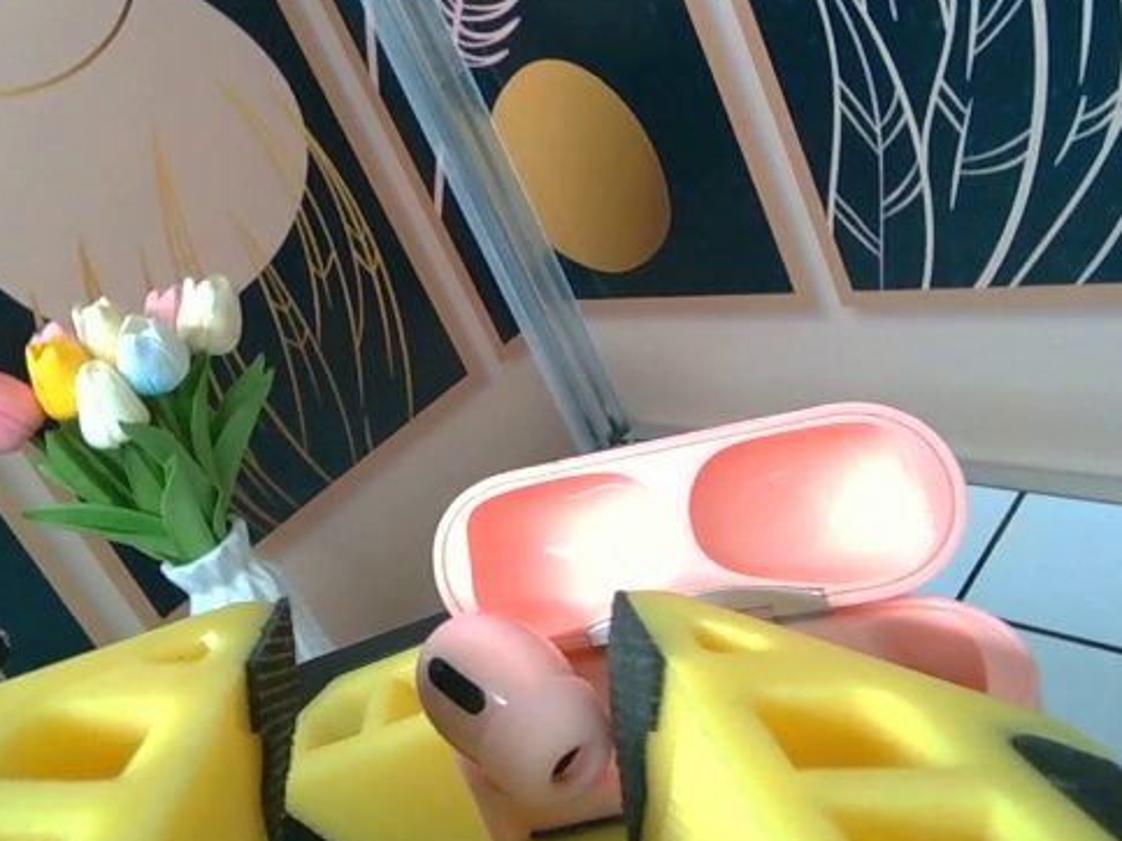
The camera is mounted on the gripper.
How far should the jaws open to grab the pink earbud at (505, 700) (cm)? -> ~1.5cm
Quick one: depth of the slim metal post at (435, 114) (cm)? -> ~74.8cm
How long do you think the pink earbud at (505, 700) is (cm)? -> ~2.2cm
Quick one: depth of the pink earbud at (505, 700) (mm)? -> ~94mm
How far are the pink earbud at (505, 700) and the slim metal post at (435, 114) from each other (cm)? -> ~68.3cm
